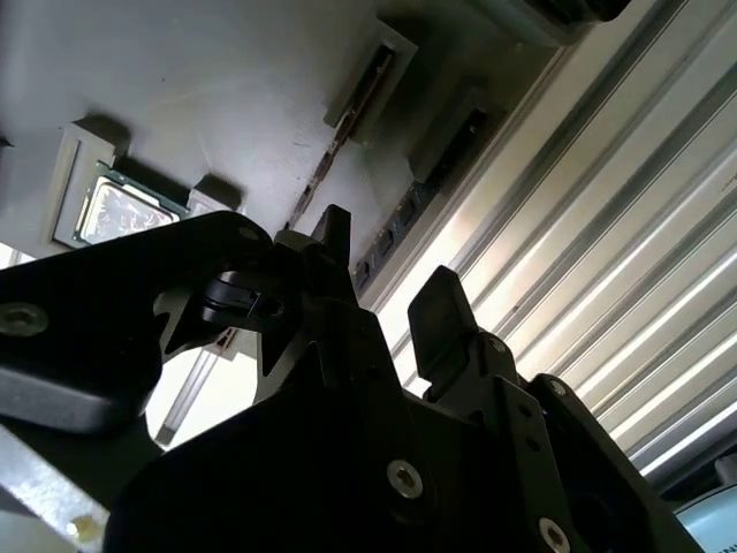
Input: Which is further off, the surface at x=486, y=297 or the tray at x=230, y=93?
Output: the surface at x=486, y=297
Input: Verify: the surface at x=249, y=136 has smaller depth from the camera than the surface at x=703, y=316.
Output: yes
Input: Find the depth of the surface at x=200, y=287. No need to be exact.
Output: roughly 0.10 m
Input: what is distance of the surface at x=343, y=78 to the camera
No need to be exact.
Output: roughly 0.16 m
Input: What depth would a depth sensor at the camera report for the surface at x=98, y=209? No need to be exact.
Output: roughly 0.18 m
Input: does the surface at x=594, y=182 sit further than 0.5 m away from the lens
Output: no
